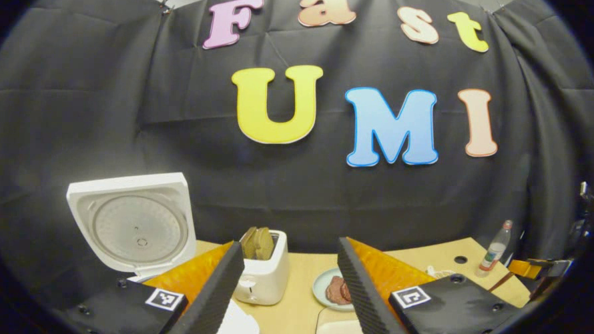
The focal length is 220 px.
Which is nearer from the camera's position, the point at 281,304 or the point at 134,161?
the point at 281,304

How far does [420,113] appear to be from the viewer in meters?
0.673

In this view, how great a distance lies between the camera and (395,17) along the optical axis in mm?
609

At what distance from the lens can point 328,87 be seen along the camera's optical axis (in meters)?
0.727

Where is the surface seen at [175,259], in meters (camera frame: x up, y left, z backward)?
(-0.254, 0.281, -0.397)

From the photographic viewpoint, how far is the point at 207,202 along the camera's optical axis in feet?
2.825

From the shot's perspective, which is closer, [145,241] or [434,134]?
[145,241]

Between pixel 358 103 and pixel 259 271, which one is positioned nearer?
pixel 259 271

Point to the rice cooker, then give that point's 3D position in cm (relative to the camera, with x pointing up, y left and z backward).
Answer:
[139,229], at (-15.4, 31.8, -33.2)

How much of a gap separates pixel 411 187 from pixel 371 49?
0.622 metres

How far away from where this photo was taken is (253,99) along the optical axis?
76.2 centimetres

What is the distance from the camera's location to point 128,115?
73.1 cm

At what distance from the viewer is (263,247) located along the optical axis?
1.737 ft

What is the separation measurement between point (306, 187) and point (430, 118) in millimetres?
566

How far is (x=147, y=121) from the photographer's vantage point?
833 mm

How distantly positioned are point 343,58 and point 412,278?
820 millimetres

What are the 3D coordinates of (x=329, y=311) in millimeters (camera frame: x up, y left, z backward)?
(-453, -93, -455)

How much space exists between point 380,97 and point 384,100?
22mm
